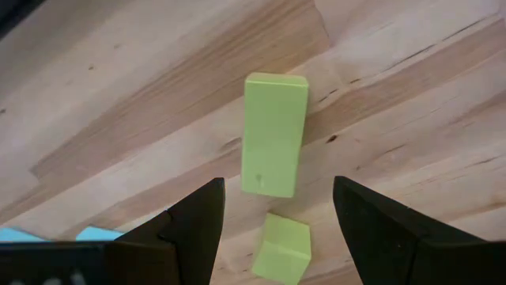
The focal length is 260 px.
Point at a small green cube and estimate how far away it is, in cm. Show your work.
Pixel: (282, 249)
Endpoints: (260, 243), (311, 259)
Apparent span = √((311 − 260)² + (259 − 243)²) = 53 px
Real span ≈ 3.2 cm
Depth = focal length × real span ÷ apparent span = 260 × 3.2 ÷ 53 = 15.7 cm
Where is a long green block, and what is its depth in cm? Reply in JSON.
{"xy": [273, 134], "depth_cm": 12.5}
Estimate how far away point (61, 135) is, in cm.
17.5
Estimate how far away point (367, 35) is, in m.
0.131
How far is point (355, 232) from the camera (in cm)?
8.7
